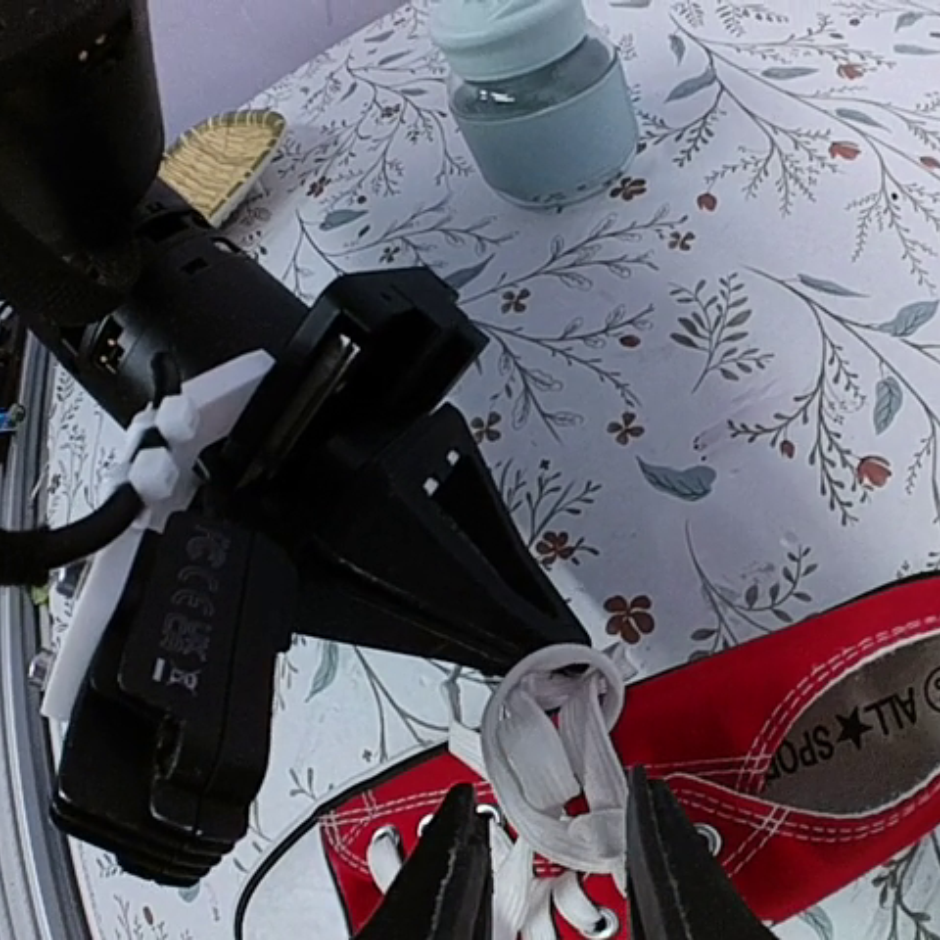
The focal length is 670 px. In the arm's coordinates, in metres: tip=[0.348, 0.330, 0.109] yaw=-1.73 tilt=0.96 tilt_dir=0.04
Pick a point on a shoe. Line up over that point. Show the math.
Shoe: pixel (815, 745)
Going straight down, the gripper lands at: (653, 798)
Error right in the image ≈ 0.047 m
Error up in the image ≈ 0.010 m
Image right, in the arm's axes = (cos(yaw), sin(yaw)) = (cos(-1.73), sin(-1.73)) = (-0.159, -0.987)
Image up, in the arm's axes = (-sin(yaw), cos(yaw)) = (0.987, -0.159)
Move = error right * image right + error up * image up = 0.047 * (-0.159, -0.987) + 0.010 * (0.987, -0.159) = (0.002, -0.048) m
Target = tip + move = (0.348, 0.330) + (0.002, -0.048) = (0.350, 0.282) m
Distance to move = sqrt(0.002^2 + (-0.048)^2) = 0.048 m
Lined up before moving (within 0.02 m)? 0.048 >= 0.02, so no
